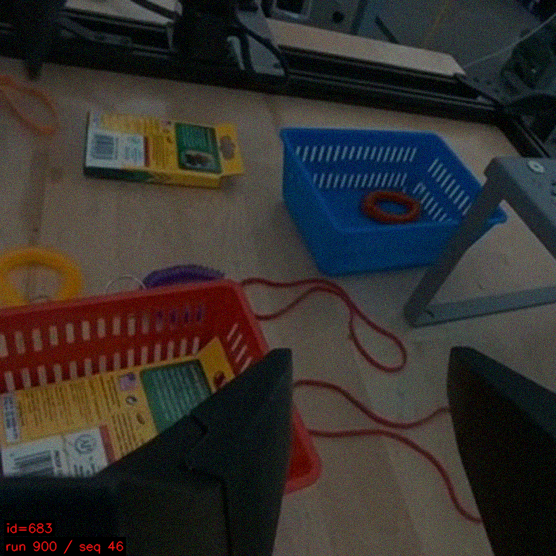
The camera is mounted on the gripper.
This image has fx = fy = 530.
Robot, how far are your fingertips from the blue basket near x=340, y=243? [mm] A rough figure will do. 241
